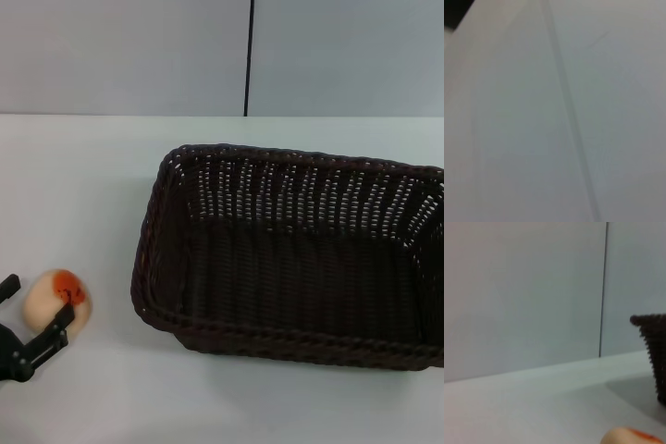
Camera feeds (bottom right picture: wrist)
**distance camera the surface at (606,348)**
67.9cm.

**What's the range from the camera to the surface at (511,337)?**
I'd say 56.1cm.

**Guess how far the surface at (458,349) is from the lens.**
Around 51.9cm.

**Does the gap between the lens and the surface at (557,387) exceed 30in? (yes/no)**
no

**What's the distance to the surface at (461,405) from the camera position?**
Around 44.3cm.

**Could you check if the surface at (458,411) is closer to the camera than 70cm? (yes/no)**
yes

